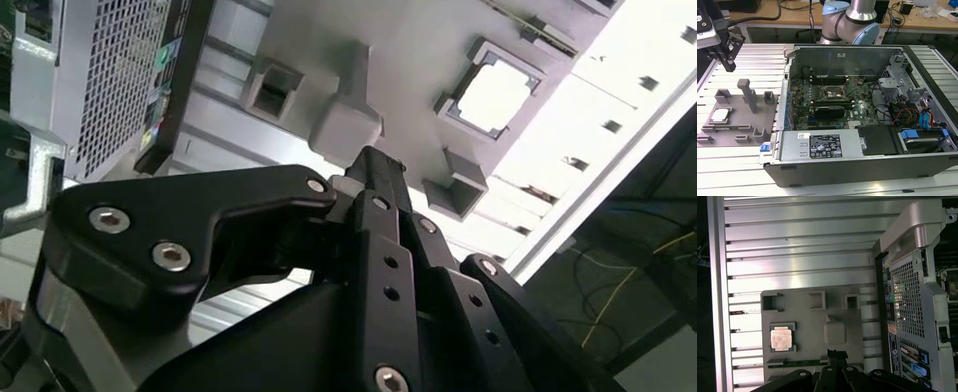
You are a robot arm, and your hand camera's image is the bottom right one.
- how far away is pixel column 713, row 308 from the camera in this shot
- 0.352 meters
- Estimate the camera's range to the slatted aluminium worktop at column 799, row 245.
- 0.365 meters
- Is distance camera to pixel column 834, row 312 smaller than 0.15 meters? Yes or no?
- No
